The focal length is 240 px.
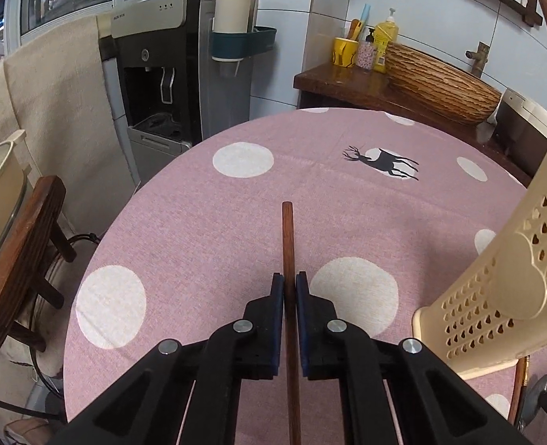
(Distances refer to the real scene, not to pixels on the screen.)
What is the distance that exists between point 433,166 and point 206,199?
0.314 metres

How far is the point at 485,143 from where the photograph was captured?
0.415 m

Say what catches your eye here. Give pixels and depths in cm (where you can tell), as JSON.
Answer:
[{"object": "pink dotted tablecloth", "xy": [210, 229], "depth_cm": 20.1}, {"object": "cream utensil holder", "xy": [526, 289]}, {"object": "wooden chopstick", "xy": [288, 236]}]

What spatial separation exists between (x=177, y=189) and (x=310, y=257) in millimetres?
148

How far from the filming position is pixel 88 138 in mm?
543

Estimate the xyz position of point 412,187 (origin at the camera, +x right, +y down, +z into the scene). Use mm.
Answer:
(167, -41, 256)

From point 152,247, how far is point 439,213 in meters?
0.296

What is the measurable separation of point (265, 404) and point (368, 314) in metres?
0.095

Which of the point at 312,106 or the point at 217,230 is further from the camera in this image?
the point at 312,106

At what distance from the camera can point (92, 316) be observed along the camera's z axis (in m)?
0.138

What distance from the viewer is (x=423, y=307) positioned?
15.6cm

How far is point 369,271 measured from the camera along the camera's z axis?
0.180m

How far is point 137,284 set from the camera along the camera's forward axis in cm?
16.2

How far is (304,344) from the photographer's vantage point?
7.3cm

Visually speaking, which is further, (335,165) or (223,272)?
(335,165)

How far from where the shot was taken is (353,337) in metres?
0.067

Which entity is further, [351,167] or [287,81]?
[287,81]

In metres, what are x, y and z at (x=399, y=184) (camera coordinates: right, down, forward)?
(0.149, -0.045, 0.257)
